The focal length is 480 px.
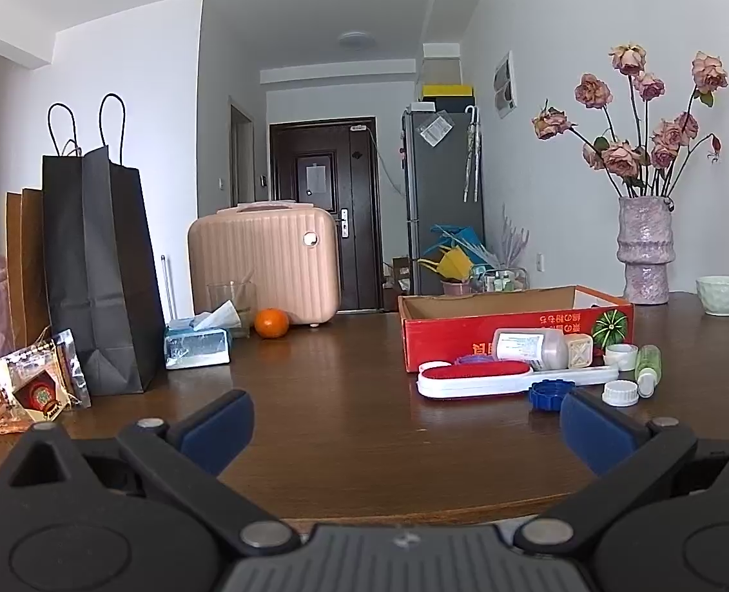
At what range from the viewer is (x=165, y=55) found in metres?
2.878

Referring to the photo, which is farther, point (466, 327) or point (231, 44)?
point (231, 44)

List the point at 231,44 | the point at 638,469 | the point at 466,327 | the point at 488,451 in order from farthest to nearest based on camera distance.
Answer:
the point at 231,44
the point at 466,327
the point at 488,451
the point at 638,469

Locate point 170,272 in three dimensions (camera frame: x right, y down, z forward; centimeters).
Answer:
(-130.5, -14.5, 305.1)

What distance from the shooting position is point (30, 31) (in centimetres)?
254.8

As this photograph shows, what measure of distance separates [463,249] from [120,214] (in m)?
2.725

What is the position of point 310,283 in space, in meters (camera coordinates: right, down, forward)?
(-0.107, -0.025, 0.951)

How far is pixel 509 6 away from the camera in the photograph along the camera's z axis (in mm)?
2299

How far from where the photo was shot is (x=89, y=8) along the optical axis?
267.8 cm

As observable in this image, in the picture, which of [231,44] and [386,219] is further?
[386,219]

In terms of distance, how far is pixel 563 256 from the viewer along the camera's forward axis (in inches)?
78.16

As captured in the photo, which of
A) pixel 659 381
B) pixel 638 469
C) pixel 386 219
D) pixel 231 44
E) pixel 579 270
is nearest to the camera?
pixel 638 469

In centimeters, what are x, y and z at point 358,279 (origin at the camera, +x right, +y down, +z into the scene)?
(-7.2, -18.5, 534.4)

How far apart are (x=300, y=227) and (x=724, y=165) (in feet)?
3.168

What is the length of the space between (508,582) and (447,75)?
173.00 inches

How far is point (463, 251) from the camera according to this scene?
10.245 ft

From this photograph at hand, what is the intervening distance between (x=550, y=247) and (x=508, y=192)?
78.5 centimetres

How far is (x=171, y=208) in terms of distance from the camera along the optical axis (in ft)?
9.923

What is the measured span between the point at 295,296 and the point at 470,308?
0.346m

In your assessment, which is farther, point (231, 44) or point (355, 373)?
point (231, 44)

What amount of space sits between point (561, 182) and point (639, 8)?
3.079 feet

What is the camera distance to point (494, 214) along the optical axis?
317.1cm

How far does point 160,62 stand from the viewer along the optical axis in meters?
2.882
